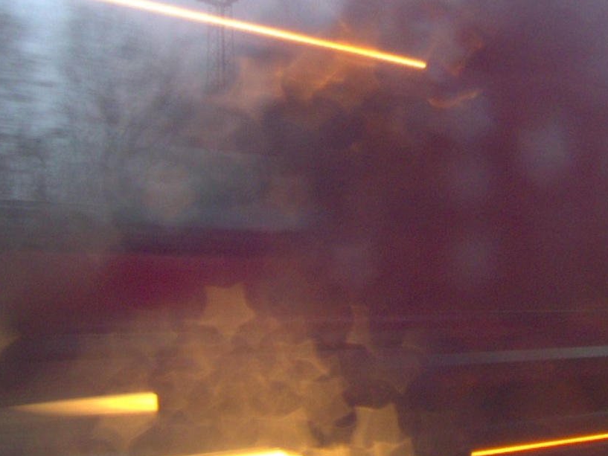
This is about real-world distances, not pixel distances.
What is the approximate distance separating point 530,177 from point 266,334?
5.49 ft

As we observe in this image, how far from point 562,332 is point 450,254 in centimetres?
84

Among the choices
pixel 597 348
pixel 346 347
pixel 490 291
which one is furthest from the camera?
pixel 597 348

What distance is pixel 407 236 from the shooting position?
11.9ft

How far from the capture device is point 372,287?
3511 mm

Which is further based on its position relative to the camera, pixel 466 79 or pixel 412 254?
pixel 466 79

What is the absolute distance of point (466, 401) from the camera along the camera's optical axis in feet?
12.3

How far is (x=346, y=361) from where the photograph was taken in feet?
11.5

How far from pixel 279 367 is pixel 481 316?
109 centimetres

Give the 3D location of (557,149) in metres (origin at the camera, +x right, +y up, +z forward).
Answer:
(1.42, 0.42, 4.24)

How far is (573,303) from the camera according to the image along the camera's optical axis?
428cm

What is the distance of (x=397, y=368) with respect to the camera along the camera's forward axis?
11.8 feet

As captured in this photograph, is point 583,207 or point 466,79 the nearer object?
point 466,79

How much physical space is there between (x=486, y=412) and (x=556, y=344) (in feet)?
2.09

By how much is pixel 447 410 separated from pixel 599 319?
1.19m

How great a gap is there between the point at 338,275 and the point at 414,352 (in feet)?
1.70

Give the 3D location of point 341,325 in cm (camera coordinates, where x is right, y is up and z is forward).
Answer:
(18, -46, 354)

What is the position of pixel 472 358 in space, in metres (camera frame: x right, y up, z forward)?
(0.86, -0.64, 3.74)

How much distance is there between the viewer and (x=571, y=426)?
4.30 m

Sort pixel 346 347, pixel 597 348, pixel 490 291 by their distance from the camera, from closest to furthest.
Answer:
pixel 346 347
pixel 490 291
pixel 597 348

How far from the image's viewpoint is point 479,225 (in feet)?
11.6

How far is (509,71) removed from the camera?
170 inches

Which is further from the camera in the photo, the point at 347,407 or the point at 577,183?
the point at 577,183
